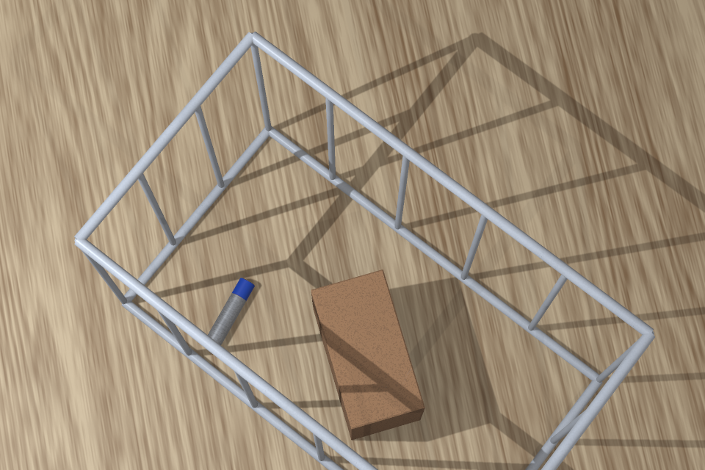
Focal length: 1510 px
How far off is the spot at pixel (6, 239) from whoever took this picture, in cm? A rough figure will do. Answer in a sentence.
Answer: The spot at pixel (6, 239) is at a depth of 96 cm.
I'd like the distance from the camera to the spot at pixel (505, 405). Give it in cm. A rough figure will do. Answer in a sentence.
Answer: In this image, the depth of the spot at pixel (505, 405) is roughly 94 cm.
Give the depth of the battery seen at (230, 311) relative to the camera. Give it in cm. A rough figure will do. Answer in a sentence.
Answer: The camera depth at the battery seen at (230, 311) is 94 cm.
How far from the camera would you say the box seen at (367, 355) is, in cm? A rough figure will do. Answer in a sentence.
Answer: In this image, the depth of the box seen at (367, 355) is roughly 88 cm.
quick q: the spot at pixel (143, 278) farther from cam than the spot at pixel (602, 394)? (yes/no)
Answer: yes
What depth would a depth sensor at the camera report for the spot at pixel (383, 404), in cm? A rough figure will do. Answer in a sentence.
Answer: The spot at pixel (383, 404) lies at roughly 87 cm from the camera.
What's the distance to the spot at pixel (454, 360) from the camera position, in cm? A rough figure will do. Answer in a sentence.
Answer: From the viewpoint of this photo, the spot at pixel (454, 360) is 94 cm away.
